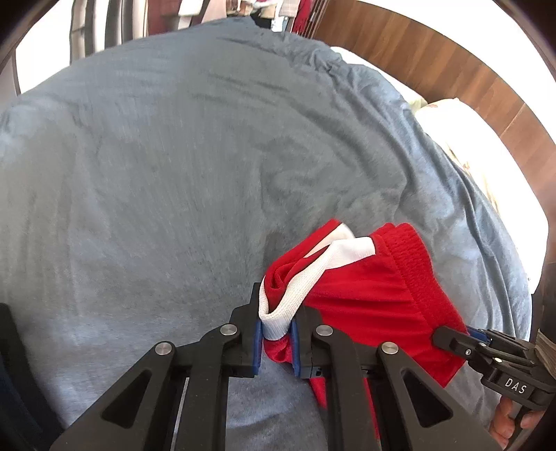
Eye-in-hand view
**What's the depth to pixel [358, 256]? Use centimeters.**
13.0 cm

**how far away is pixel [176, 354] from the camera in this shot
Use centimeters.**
6.4 cm

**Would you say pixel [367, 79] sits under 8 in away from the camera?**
no

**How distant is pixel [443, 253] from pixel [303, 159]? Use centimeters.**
24.4 cm

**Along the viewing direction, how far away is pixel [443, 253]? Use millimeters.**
243 mm

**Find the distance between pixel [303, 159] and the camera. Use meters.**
0.253 m

